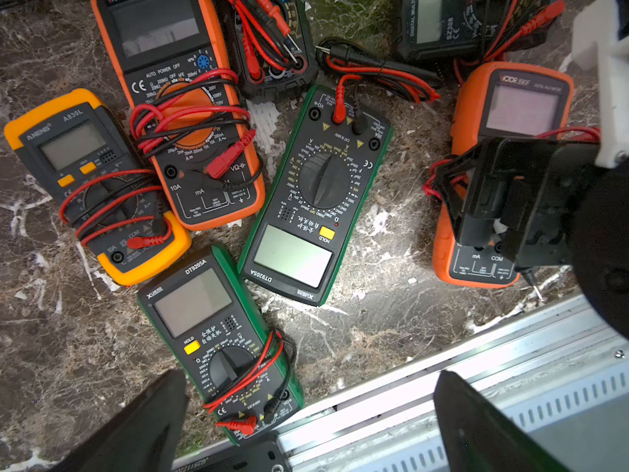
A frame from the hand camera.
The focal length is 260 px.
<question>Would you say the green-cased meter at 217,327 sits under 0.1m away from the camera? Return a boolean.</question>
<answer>False</answer>
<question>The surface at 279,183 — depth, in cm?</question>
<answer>22.4</answer>
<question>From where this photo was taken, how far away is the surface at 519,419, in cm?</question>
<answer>30.6</answer>
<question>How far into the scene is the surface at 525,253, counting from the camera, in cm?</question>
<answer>15.1</answer>
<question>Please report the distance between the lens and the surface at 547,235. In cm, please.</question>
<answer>14.7</answer>
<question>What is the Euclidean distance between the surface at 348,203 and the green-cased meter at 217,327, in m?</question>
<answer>0.154</answer>
